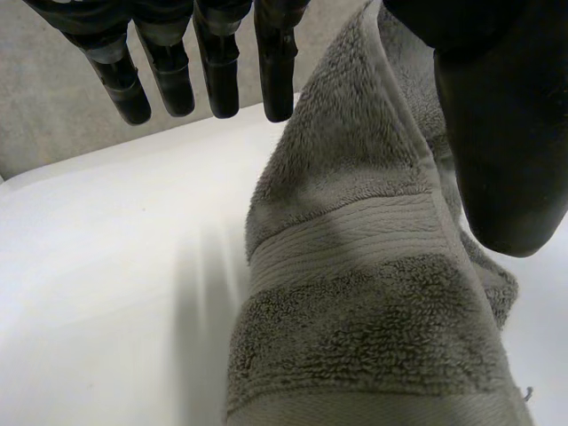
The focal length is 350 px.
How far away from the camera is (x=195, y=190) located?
0.392m

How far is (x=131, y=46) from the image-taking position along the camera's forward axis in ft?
2.086

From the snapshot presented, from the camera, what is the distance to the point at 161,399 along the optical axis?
7.18 inches

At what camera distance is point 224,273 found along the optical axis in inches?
10.02

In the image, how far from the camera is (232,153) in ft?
1.565

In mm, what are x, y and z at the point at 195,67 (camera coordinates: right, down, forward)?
(-173, -290, 674)

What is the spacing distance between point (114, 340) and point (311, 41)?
671 mm

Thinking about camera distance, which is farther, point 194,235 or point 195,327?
point 194,235

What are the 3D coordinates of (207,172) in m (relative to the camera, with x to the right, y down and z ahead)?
(-0.097, -0.054, 0.435)

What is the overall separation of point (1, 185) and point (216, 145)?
0.441 metres

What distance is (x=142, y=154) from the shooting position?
22.72 inches

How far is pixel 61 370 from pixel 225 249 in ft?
0.429

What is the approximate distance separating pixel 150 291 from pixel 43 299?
9.4 centimetres

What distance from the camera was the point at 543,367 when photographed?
0.167 meters

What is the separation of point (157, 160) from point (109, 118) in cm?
24.0

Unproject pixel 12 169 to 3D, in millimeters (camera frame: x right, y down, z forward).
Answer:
(-536, -91, 681)

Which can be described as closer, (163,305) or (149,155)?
(163,305)

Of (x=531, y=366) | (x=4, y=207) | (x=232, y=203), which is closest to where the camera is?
(x=531, y=366)

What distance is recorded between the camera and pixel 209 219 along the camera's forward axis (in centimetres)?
32.7

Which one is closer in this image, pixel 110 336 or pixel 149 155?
pixel 110 336

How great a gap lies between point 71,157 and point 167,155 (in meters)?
0.298

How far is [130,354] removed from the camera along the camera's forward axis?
20.8 cm

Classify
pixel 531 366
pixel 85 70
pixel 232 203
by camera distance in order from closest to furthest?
pixel 531 366 < pixel 232 203 < pixel 85 70
